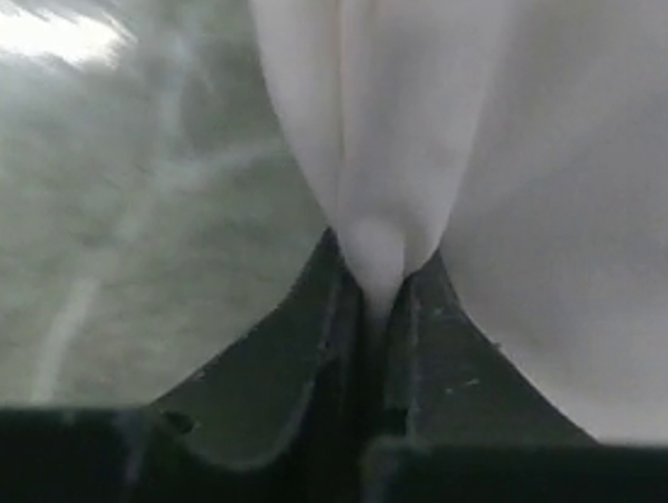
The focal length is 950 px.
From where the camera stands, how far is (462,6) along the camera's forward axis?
132 millimetres

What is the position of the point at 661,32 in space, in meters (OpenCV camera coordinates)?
(0.052, -0.035, 0.144)

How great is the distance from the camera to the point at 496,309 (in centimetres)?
16.8

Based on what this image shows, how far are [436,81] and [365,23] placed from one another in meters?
0.014

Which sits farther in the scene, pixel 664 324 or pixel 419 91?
pixel 664 324

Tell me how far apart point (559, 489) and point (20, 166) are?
0.134 meters

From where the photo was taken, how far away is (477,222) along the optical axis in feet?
0.514

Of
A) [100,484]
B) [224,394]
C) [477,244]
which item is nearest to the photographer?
[100,484]

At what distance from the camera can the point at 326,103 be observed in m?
0.138

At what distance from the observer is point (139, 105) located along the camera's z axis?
0.485 ft

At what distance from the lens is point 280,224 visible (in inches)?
6.33

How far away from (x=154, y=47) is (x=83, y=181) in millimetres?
25

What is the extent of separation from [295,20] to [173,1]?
2.0 cm

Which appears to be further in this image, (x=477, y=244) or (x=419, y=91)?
(x=477, y=244)

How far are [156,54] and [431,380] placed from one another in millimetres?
77

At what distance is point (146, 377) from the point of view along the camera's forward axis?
0.176 meters

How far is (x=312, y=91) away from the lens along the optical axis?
137 millimetres

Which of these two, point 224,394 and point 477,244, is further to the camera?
point 477,244

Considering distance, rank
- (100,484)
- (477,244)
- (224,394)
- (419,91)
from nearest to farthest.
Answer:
(100,484), (224,394), (419,91), (477,244)

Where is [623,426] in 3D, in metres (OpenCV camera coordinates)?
(0.057, 0.034, 0.187)

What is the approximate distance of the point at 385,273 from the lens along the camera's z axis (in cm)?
12.3

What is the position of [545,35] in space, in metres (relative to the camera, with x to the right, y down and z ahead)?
(0.032, -0.033, 0.141)
